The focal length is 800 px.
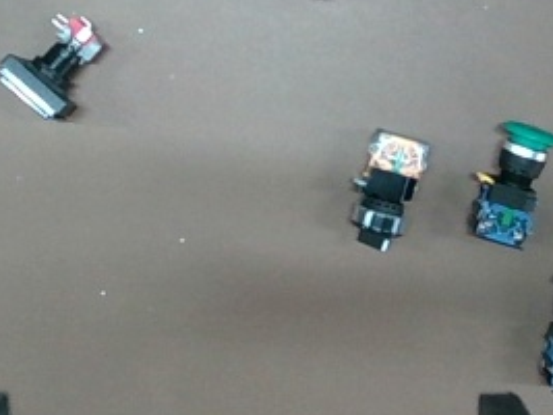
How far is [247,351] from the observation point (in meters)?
0.570

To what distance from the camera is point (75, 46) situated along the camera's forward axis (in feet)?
1.691

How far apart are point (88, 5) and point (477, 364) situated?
361mm

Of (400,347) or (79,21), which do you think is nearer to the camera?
(79,21)

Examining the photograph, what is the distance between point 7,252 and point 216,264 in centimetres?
14.5

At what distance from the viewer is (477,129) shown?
53.2cm

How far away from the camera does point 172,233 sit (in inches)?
21.86

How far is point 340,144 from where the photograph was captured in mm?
538

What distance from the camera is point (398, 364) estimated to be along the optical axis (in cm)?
56.7

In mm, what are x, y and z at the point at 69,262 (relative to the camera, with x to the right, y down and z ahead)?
(-143, 37, 563)

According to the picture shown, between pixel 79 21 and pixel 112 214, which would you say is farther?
pixel 112 214

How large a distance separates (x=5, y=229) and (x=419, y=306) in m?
0.290

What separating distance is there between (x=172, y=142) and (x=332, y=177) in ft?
0.362

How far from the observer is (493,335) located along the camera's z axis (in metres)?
0.560

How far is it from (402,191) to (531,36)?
5.28 inches

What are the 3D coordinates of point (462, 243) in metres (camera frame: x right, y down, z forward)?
(0.127, 0.024, 0.548)

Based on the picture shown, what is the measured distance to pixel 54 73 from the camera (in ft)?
1.696

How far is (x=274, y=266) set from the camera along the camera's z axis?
55.7cm

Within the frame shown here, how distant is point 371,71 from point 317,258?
0.433 feet

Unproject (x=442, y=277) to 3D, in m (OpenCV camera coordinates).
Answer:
(0.114, 0.047, 0.553)
